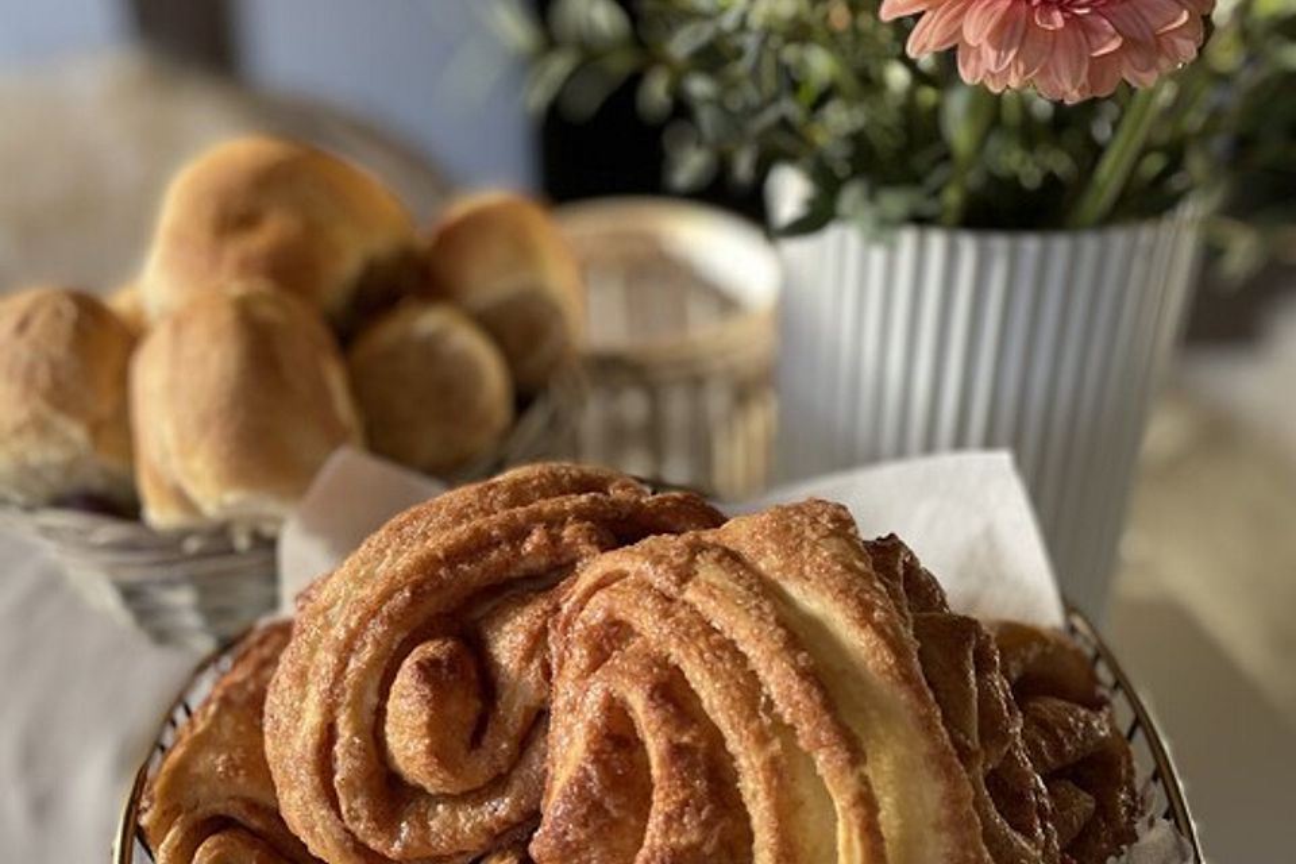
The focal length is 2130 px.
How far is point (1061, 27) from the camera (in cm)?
52.8
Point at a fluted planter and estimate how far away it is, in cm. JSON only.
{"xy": [987, 357], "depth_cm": 72.9}
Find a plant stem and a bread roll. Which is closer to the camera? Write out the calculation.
Plant stem: at (1118, 161), depth ≈ 66.4 cm
Bread roll: at (278, 231), depth ≈ 77.1 cm
Compare the depths: 66.4 < 77.1
Closer to the camera: plant stem
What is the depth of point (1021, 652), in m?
0.597
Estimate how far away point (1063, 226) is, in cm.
71.3
